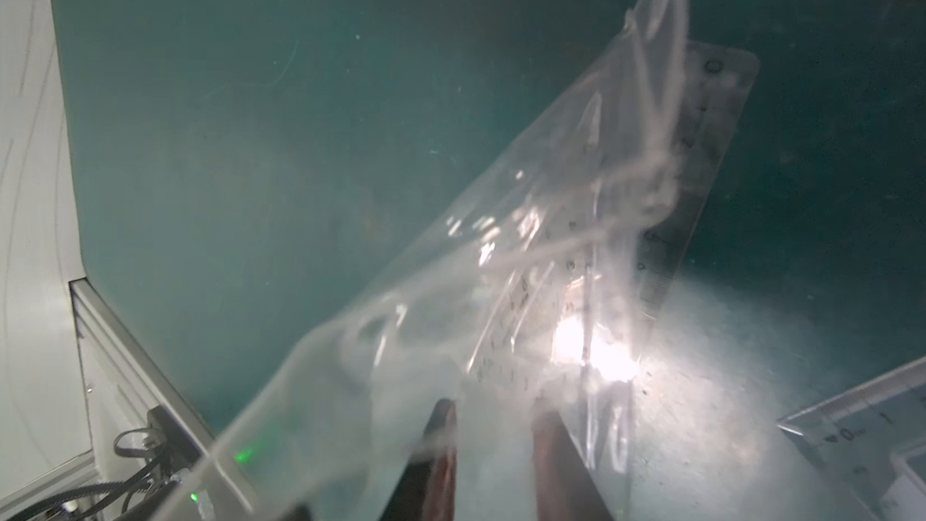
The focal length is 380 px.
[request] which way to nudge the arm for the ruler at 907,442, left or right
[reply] That's right.
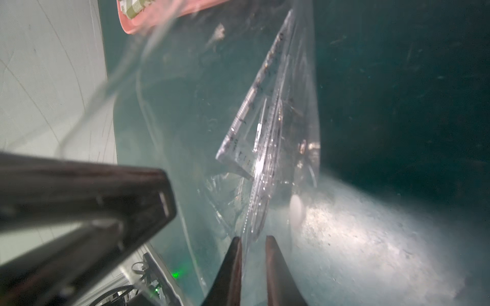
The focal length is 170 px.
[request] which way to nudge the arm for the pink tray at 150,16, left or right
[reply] That's left.
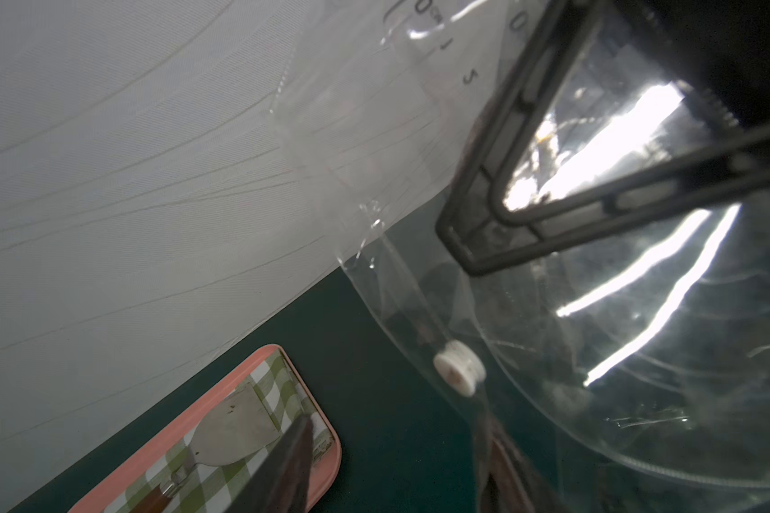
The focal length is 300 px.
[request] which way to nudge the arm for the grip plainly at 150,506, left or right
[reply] That's left.
